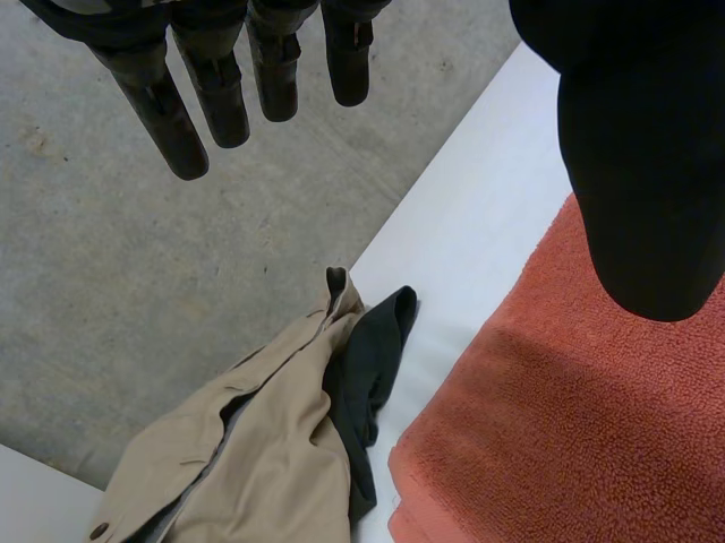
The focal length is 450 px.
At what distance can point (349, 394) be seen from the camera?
0.363 metres

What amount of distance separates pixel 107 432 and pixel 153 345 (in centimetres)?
12.9

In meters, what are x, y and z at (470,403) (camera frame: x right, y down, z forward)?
(0.068, 0.082, 0.284)

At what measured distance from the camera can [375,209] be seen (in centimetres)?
67.9

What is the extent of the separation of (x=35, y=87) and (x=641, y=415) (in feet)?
2.181

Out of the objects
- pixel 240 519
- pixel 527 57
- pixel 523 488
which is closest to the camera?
pixel 523 488

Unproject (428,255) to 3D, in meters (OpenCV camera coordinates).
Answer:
(0.070, -0.022, 0.478)

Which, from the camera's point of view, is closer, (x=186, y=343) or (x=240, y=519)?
(x=240, y=519)

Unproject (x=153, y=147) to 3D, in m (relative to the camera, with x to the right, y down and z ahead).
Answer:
(-0.269, -0.164, 0.566)

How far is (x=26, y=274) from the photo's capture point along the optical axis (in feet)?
1.748

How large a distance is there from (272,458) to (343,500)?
0.066 meters

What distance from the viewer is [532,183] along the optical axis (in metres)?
0.400

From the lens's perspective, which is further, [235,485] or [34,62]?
[34,62]

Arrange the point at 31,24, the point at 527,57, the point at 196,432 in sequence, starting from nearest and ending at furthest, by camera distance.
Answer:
the point at 196,432 < the point at 31,24 < the point at 527,57

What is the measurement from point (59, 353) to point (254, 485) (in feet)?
1.267

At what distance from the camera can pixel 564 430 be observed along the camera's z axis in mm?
225

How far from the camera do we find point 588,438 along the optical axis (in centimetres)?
21.3

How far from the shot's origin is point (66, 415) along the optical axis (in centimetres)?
56.3

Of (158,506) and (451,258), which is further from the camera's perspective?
(451,258)

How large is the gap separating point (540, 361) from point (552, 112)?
0.310 metres

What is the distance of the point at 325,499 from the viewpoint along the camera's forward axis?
29.3cm

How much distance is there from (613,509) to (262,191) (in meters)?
0.542

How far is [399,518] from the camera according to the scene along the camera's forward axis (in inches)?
10.61
